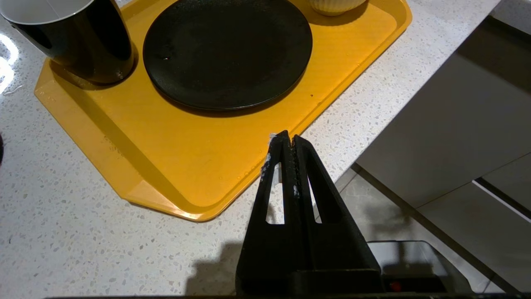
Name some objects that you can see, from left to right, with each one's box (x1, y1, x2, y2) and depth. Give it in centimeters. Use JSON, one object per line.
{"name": "black mug", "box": [0, 0, 134, 84], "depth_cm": 26.8}
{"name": "yellow tray", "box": [35, 0, 412, 221], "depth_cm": 29.6}
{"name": "black plate", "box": [143, 0, 312, 110], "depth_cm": 33.9}

